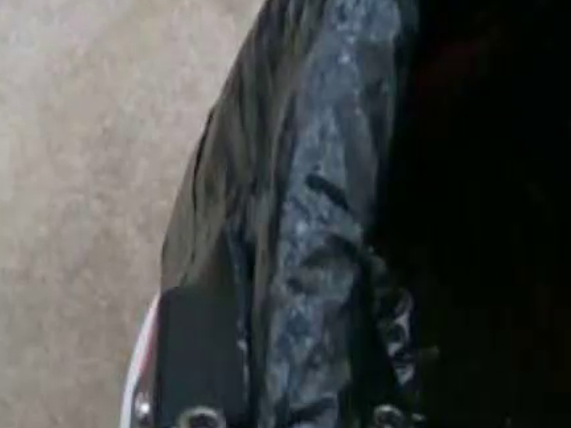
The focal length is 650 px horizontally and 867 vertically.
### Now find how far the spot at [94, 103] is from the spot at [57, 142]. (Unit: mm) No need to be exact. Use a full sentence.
A string stretched from the spot at [57, 142] to the spot at [94, 103] would measure 43 mm.

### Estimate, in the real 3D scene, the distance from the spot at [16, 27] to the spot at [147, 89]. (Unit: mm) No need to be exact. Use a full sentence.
The segment joining the spot at [16, 27] and the spot at [147, 89] has a length of 123 mm.

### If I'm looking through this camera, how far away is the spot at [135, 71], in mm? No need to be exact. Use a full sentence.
Seen from the camera, the spot at [135, 71] lies at a depth of 542 mm.

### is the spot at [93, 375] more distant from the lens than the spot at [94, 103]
No

